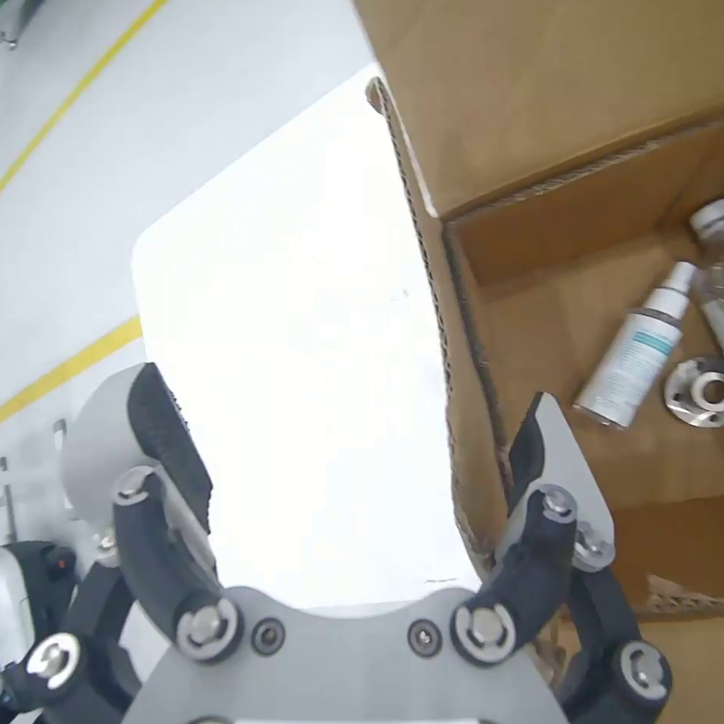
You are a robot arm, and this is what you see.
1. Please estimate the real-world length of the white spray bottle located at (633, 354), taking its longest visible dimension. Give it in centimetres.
13.7
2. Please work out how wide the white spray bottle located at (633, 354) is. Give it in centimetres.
4.0
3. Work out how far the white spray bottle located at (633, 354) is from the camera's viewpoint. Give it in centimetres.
27.4
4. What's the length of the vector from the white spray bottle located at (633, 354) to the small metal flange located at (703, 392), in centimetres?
7.0
